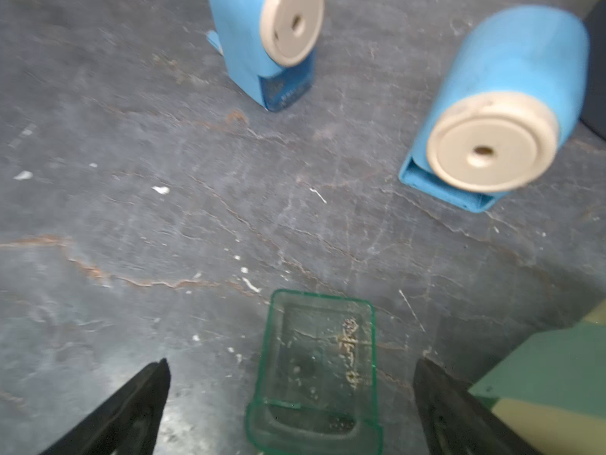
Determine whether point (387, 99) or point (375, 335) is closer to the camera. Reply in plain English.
I'd say point (375, 335).
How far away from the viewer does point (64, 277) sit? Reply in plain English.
0.162 m or so.
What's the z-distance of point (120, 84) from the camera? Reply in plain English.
The camera is 0.234 m from point (120, 84).
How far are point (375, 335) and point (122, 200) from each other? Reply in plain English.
Straight line: 0.193 m.
